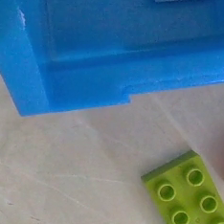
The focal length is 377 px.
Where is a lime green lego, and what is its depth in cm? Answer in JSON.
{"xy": [192, 192], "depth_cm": 19.1}
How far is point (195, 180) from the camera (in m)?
0.189
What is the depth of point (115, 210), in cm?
20.1
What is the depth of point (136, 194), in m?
0.200
